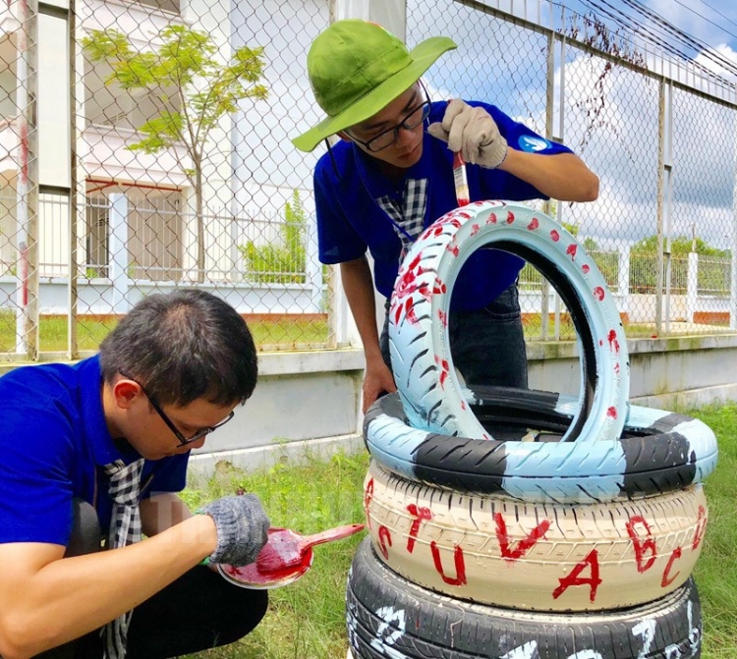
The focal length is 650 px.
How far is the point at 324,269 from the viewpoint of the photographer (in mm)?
4543

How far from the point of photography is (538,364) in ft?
15.6

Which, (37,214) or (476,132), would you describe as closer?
(476,132)

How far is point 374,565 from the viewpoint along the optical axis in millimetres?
1324

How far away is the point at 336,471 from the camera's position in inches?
135

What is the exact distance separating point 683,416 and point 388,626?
76cm

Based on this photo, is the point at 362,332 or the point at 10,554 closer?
the point at 10,554

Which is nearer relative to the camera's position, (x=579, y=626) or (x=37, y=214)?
(x=579, y=626)

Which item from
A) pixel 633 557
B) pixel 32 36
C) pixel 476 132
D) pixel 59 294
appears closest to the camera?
pixel 633 557

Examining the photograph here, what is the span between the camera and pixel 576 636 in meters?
1.08

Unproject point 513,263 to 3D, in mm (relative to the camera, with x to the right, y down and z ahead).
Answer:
(439, -200, 1979)

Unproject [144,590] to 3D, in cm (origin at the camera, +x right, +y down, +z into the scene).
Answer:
(-42, 49, 122)

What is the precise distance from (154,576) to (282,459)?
2.27m

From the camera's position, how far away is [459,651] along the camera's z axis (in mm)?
1109

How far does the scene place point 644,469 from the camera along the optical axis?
1.07m

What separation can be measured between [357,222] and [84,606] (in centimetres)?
128

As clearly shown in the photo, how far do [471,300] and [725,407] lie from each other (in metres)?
5.17

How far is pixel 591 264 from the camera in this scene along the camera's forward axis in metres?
1.51

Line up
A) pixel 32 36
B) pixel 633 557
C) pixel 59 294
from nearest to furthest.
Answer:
1. pixel 633 557
2. pixel 32 36
3. pixel 59 294

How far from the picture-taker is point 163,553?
122 centimetres

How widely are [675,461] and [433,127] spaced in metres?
0.89

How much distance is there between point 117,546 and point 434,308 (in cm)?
90

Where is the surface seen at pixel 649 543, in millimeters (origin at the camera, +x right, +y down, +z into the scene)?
(468, 358, 1090)
